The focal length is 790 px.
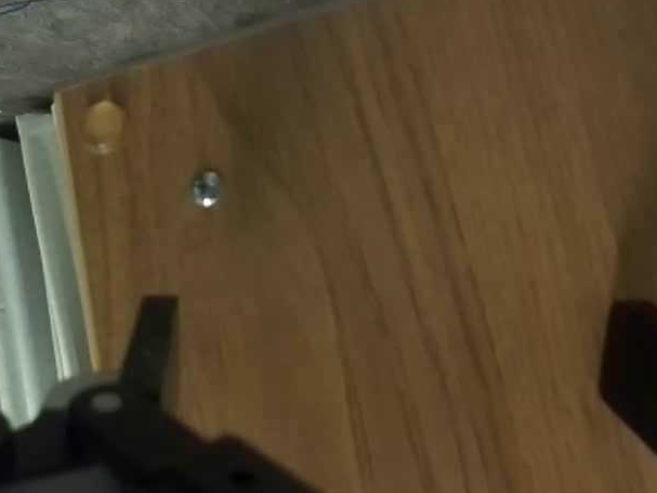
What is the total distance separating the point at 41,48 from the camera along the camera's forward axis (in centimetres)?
273.0

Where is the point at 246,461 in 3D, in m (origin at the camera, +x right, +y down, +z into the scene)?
(-0.010, 0.026, 0.095)

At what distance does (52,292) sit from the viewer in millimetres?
3096

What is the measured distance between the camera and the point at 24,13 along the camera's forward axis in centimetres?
249.5

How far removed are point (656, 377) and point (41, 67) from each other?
302.1 centimetres

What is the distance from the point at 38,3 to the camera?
2.463 metres

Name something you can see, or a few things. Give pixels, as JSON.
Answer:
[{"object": "door", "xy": [390, 189]}, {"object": "screw", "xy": [205, 189]}]

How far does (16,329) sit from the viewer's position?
3.149 metres

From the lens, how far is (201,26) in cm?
287.2

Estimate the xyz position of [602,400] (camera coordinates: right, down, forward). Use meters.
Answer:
(0.054, 0.030, 0.167)

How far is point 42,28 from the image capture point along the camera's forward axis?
2.613 m

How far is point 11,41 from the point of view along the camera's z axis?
8.633 feet
